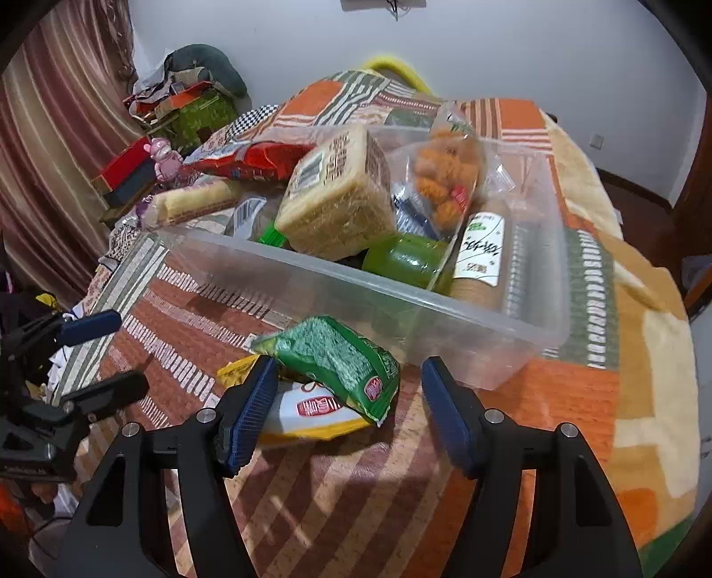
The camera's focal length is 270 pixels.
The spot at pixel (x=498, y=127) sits 418 mm from the camera.
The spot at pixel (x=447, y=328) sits 96 mm from the camera.
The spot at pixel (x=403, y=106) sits 535 mm from the camera.
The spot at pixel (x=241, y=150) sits 159 mm from the camera.
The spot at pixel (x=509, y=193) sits 173 mm from the camera.
